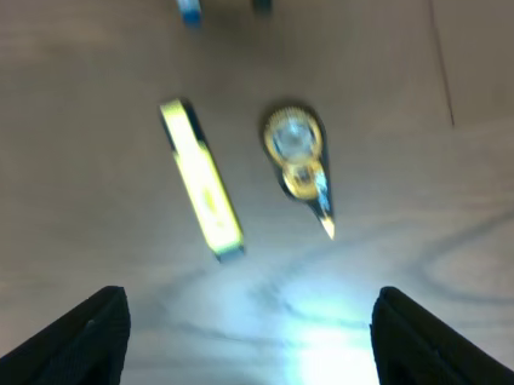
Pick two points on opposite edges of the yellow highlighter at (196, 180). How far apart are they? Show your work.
Physical size: about 2.4 cm
Edges: (185, 185), (217, 173)
Size in pixels = sqrt((217 - 185)^2 + (185 - 173)^2) = 34 px
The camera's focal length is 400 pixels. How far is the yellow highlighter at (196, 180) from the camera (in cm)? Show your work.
Distance = focal length * physical size / size in pixels = 400 * 2.4 / 34 = 28.2 cm
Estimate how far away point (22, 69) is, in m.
0.30
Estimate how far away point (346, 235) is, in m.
0.30
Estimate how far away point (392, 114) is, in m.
0.29
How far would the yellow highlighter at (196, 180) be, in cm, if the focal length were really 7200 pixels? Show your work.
Distance = focal length * physical size / size in pixels = 7200 * 2.4 / 34 = 508.2 cm
